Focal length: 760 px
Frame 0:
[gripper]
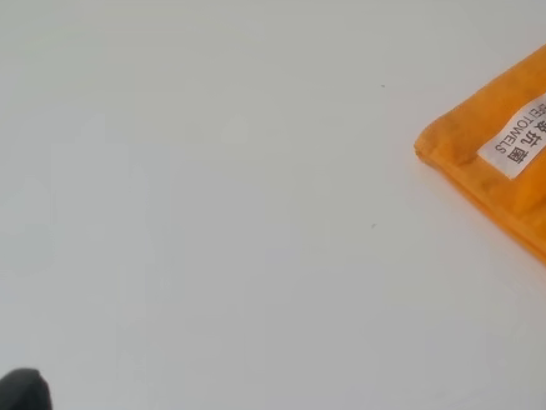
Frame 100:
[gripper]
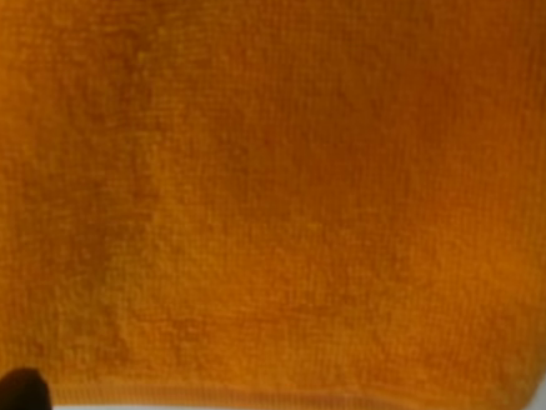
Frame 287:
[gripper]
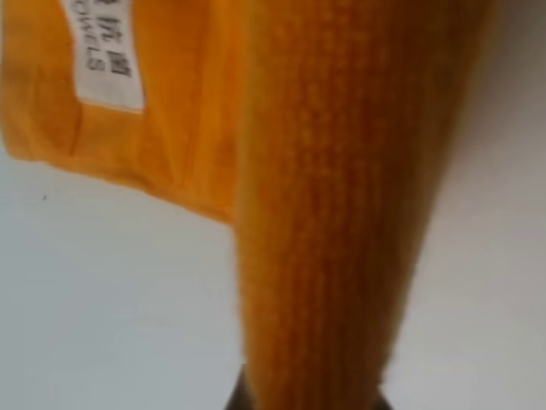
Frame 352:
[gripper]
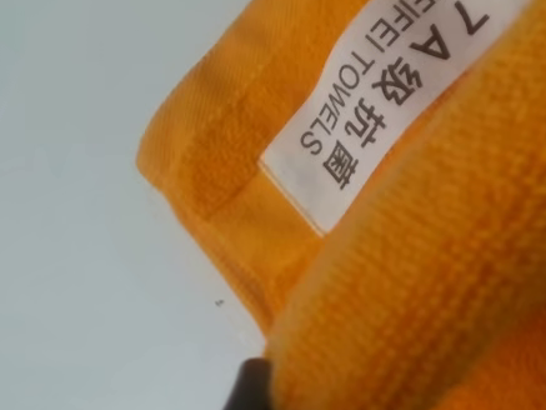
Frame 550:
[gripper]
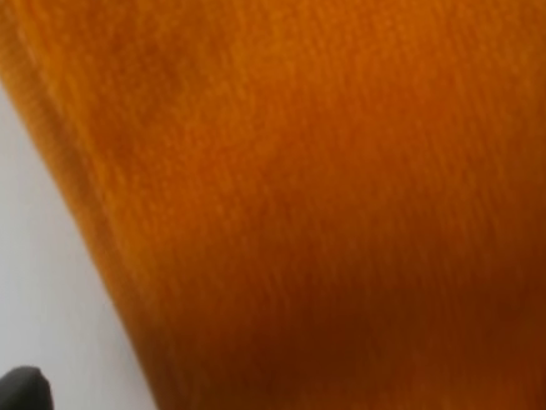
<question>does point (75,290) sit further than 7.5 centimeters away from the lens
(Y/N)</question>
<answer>Y</answer>
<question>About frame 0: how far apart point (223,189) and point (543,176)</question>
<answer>Approximately 19.7 centimeters</answer>
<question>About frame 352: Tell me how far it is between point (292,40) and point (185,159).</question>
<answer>Approximately 4.6 centimeters</answer>
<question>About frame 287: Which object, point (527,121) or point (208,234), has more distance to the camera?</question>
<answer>Point (208,234)</answer>
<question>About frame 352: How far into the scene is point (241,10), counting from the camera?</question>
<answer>Approximately 23.2 centimeters</answer>
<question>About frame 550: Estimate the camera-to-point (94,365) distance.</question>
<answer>Approximately 14.5 centimeters</answer>
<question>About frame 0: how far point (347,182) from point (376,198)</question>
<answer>Approximately 2.1 centimeters</answer>
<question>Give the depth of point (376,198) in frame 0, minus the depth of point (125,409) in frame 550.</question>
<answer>33.2 centimeters</answer>
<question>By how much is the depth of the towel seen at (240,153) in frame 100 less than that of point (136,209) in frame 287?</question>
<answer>16.1 centimeters</answer>
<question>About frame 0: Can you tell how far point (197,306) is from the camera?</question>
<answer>Approximately 42.9 centimeters</answer>
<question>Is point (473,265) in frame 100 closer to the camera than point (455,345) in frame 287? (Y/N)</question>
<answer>Y</answer>
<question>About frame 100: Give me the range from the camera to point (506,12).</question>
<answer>Approximately 14.4 centimeters</answer>
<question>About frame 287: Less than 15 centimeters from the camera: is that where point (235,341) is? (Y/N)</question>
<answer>N</answer>
